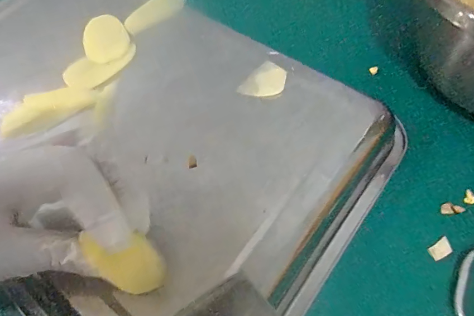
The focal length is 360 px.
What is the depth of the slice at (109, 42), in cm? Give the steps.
Endpoints: (105, 14), (105, 63)
Actual size ≈ 5.3 cm
Size in the image = 63 - 14 = 49 px
Distance from the camera = focal length × actual size / size in the image = 360 × 5.3 / 49 = 38.9 cm
